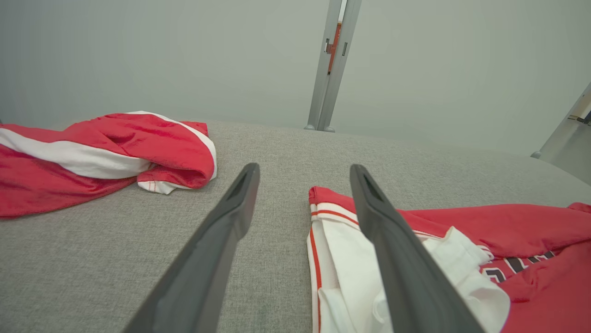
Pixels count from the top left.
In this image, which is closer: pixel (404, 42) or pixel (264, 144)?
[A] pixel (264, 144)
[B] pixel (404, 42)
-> [A] pixel (264, 144)
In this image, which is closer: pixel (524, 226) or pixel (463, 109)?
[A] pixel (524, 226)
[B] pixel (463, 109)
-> [A] pixel (524, 226)
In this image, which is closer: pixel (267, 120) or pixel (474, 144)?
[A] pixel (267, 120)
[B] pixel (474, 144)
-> [A] pixel (267, 120)
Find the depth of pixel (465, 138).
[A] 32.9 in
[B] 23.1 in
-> [A] 32.9 in
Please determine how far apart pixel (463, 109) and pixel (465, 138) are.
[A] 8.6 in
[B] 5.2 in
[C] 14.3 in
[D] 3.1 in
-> [B] 5.2 in
